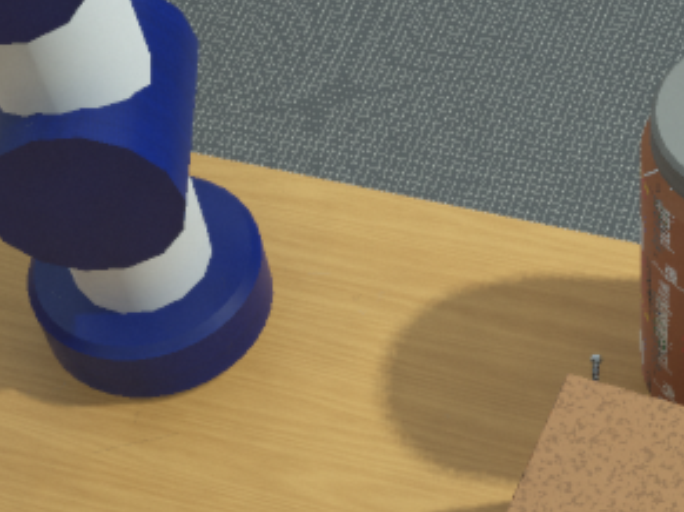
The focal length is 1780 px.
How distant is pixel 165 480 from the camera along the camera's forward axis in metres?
0.720

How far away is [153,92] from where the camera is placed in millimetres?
660

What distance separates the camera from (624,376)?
28.35 inches

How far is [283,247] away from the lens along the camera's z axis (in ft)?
2.583

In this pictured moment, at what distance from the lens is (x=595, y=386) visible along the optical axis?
0.621 meters

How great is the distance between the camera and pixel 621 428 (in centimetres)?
60.8
